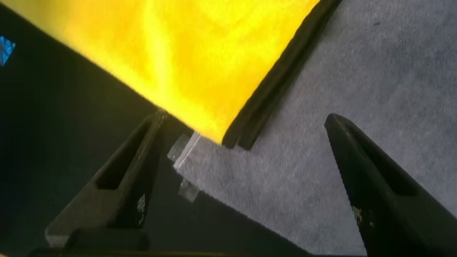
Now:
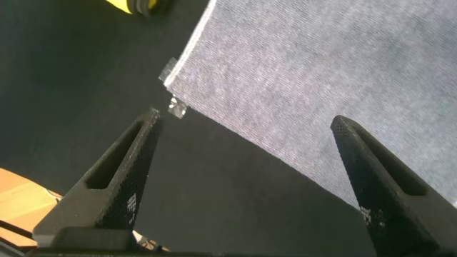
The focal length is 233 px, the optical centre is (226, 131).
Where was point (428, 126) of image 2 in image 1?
out of view
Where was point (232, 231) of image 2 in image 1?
out of view
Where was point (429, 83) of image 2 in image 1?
out of view
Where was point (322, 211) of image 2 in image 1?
out of view
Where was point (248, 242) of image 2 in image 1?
out of view
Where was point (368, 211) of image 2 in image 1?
on the gripper
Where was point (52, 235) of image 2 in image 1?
on the gripper
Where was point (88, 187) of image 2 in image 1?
on the gripper
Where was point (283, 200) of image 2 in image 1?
out of view
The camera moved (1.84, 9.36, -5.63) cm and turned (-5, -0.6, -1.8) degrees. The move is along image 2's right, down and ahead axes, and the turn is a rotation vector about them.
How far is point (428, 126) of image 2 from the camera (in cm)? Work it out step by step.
Match in image 1: out of view, so can't triangulate
Depth by eye: about 22.9 cm
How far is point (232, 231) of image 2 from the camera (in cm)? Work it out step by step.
Match in image 1: out of view, so can't triangulate
Depth by eye: about 28.2 cm
